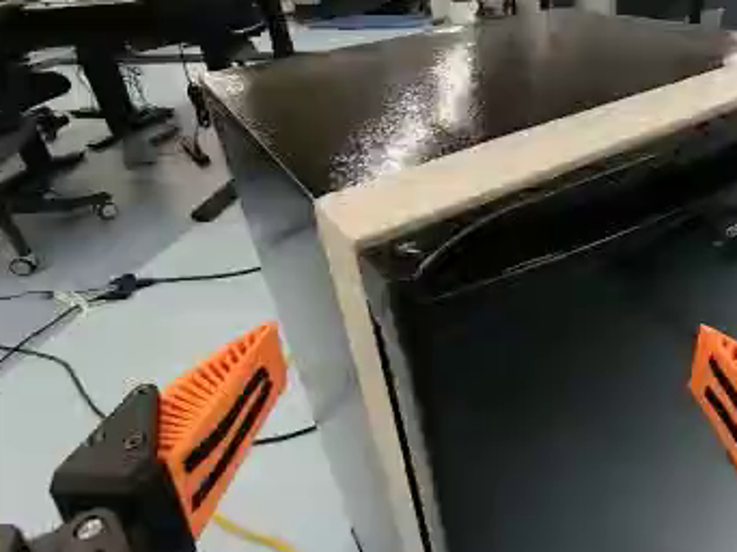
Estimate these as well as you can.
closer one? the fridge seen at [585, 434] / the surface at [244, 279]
The fridge seen at [585, 434]
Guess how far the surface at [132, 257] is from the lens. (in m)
1.975 m
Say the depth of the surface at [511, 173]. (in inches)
9.3 in
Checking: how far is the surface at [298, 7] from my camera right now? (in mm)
5842 mm
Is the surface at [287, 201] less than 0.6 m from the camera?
Yes
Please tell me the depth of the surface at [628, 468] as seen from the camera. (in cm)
35.0 cm
